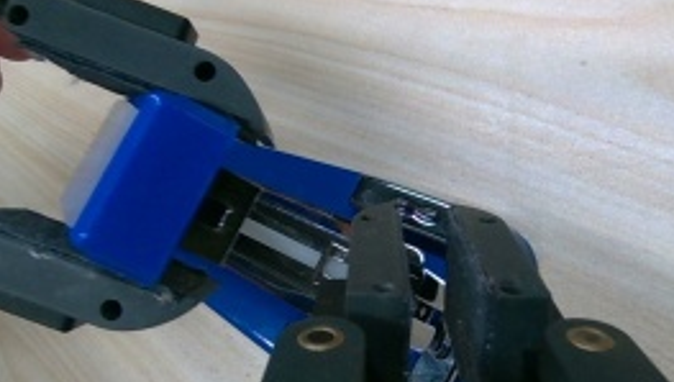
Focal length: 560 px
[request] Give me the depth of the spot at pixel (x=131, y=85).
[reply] 8.9 cm
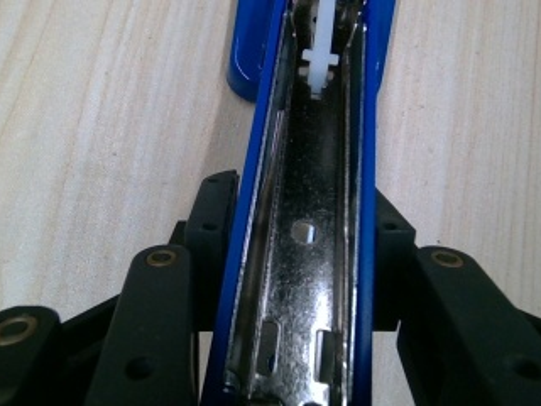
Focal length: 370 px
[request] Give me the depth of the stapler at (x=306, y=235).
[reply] 7.1 cm
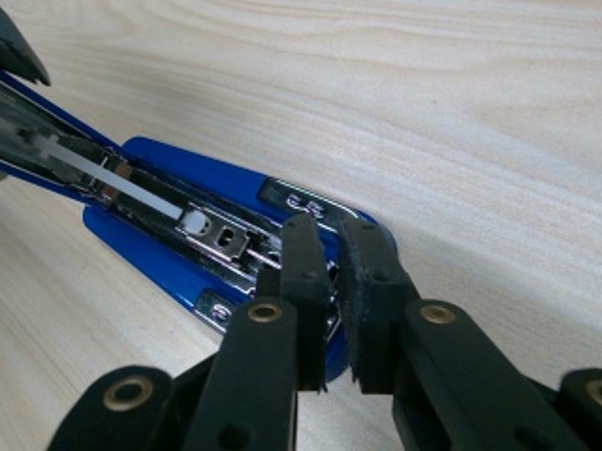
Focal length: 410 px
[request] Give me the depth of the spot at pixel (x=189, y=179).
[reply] 16.1 cm
